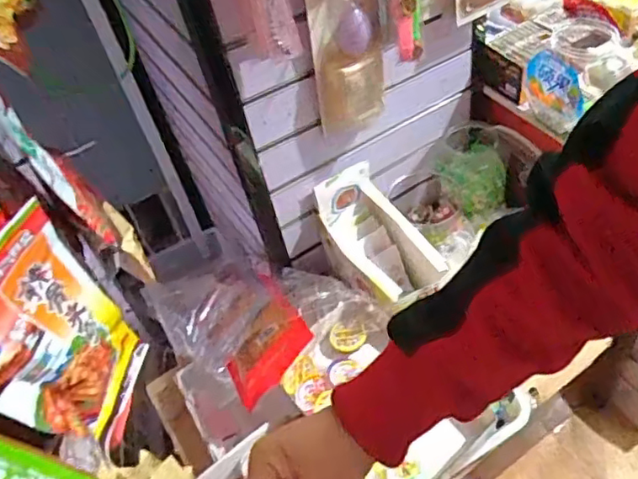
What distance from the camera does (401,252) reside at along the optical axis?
101.3 cm

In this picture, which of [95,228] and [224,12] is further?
[224,12]

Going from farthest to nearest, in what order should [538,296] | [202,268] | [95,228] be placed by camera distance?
1. [202,268]
2. [95,228]
3. [538,296]

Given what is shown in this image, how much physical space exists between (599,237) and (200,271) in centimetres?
96.5

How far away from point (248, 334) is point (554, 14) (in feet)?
2.47

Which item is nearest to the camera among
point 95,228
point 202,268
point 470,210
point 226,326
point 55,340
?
point 55,340

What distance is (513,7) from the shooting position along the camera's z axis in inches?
41.01

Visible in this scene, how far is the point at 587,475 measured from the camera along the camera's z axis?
1.12 meters

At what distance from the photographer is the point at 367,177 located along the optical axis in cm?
98.6

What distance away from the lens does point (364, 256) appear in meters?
0.97

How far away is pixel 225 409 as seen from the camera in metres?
1.01

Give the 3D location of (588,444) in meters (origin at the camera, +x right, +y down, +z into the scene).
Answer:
(0.541, 0.411, 1.147)

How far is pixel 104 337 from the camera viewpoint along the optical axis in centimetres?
60.1

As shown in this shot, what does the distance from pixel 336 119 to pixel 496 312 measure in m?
0.56

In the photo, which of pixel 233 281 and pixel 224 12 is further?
pixel 233 281

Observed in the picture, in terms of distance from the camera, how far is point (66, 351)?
537 millimetres

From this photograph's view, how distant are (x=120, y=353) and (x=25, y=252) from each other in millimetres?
155

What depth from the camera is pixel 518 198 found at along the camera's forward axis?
1.08 metres

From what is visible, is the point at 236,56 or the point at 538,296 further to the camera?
the point at 236,56

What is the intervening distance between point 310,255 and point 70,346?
0.55m

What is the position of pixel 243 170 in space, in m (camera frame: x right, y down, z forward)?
(-0.121, -0.116, 1.002)

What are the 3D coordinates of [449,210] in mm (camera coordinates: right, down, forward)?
(250, -55, 1102)

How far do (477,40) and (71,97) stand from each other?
0.73 metres
